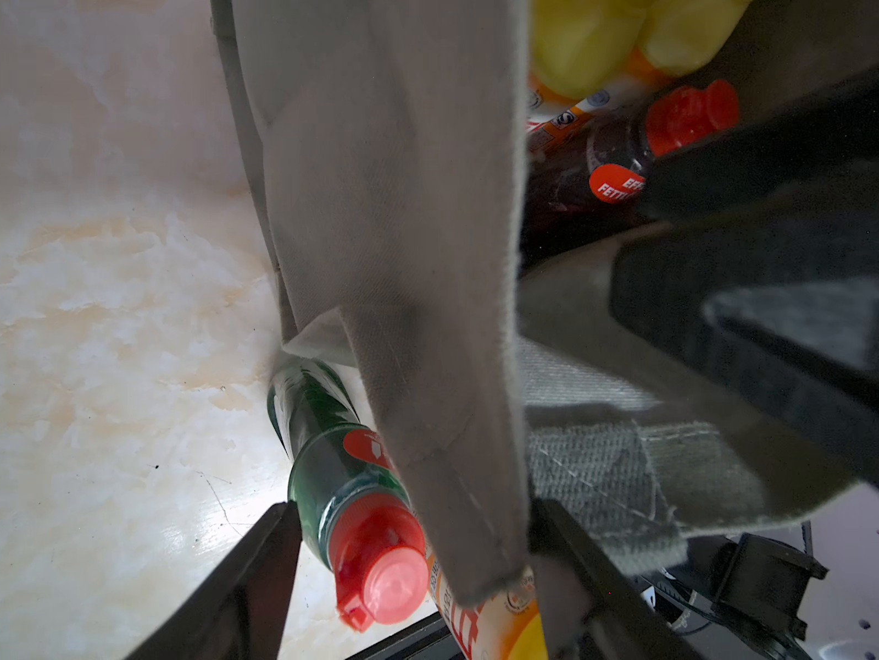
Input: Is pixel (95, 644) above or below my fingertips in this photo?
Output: below
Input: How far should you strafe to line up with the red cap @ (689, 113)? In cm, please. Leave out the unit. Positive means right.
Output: +12.7
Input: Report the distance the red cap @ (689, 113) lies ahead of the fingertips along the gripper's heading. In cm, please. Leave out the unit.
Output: 12.5
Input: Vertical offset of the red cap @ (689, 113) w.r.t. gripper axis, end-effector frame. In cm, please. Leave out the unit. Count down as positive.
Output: -9.0
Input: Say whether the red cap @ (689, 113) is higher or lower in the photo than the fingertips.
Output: higher
